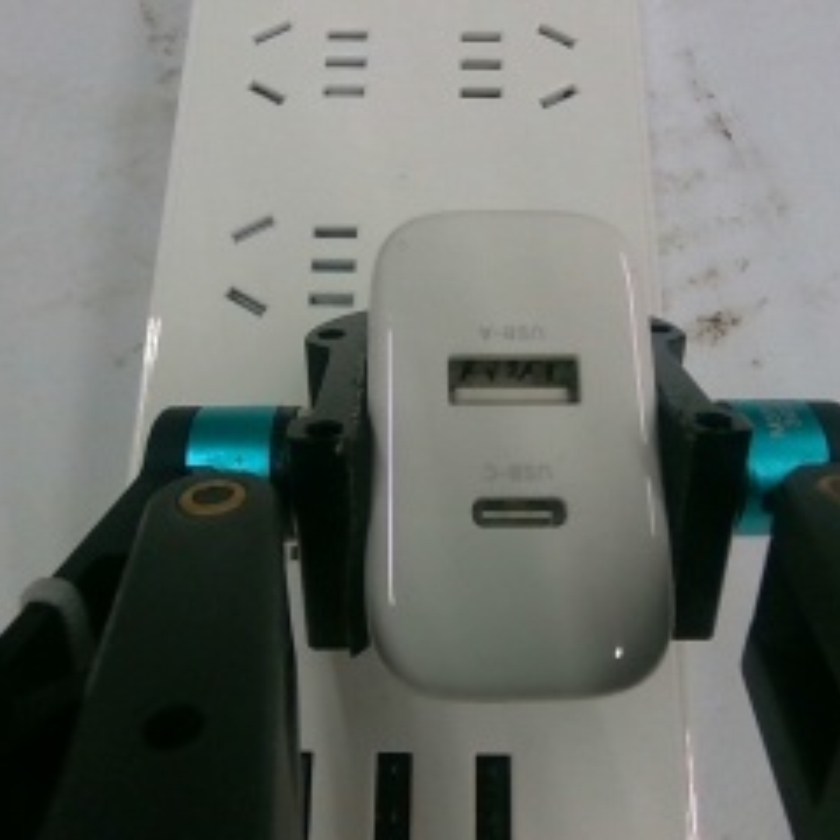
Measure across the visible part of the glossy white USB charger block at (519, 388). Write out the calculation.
True size ≈ 6.2 cm
Edge pixels: (519, 211), (519, 698)
Size in the image = 698 - 211 = 487 px
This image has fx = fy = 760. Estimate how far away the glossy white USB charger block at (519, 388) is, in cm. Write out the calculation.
Distance from the camera = focal length × true size / size in the image = 760 × 6.2 / 487 = 9.7 cm
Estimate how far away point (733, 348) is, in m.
0.156
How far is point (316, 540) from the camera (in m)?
0.087
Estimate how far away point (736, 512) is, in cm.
8.6
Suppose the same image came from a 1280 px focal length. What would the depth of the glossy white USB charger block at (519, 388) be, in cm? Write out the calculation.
Distance from the camera = focal length × true size / size in the image = 1280 × 6.2 / 487 = 16.3 cm
